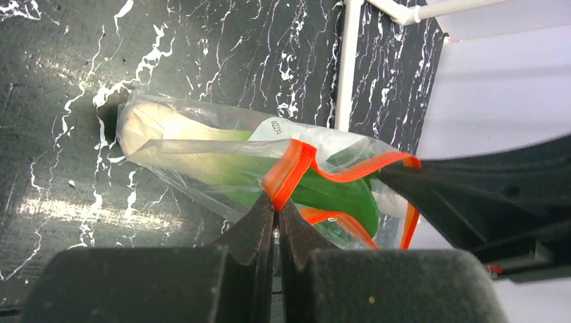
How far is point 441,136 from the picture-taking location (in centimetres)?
82.7

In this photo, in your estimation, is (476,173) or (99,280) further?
(476,173)

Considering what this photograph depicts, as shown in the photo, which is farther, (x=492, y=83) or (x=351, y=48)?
(x=492, y=83)

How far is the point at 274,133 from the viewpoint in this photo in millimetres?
196

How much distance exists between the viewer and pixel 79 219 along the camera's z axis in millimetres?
290

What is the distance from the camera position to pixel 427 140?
84.3cm

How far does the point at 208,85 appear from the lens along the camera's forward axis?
1.195 ft

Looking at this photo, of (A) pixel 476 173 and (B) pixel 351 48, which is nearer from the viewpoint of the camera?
(A) pixel 476 173

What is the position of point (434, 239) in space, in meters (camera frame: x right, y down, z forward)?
(0.413, 0.202, 0.773)

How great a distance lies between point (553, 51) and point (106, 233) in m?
0.99

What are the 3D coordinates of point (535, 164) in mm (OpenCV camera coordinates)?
(141, 0, 158)

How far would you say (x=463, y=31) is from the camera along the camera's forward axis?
82.4 cm

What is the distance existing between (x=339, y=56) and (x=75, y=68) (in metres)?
0.41

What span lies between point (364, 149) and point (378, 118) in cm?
49.7

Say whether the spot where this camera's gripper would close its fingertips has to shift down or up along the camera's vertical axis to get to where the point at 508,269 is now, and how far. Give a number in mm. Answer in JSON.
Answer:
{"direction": "down", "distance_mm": 47}

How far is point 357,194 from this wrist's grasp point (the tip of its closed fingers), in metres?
0.07

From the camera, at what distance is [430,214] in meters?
0.21

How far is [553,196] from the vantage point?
0.14 m

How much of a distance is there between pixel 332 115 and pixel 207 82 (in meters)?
0.26

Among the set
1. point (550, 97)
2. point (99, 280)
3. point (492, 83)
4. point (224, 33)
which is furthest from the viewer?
point (492, 83)

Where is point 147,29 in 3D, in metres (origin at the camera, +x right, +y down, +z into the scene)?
(-0.142, -0.145, 0.308)

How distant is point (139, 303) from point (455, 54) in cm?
104.2

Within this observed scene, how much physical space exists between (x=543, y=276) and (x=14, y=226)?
398 millimetres

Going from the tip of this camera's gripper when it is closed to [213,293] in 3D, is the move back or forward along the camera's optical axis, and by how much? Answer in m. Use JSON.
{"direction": "back", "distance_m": 0.116}

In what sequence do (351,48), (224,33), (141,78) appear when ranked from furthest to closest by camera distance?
(351,48) > (224,33) > (141,78)

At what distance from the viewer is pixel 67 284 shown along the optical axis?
0.03 meters

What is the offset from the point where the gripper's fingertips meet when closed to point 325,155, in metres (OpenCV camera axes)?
(0.031, -0.023, 0.034)
